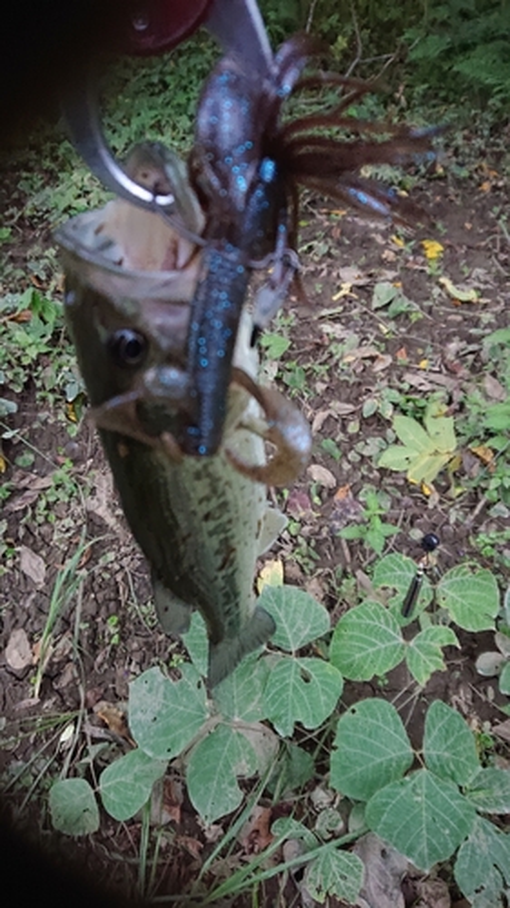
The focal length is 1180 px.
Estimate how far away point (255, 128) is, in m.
0.530
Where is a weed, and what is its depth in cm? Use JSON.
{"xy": [372, 522], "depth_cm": 115.8}
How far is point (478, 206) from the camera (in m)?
1.557
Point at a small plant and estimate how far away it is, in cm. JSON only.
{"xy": [385, 623], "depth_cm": 91.3}
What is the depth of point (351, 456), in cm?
123.2
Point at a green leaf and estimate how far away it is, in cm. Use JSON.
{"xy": [421, 818], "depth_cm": 82.5}
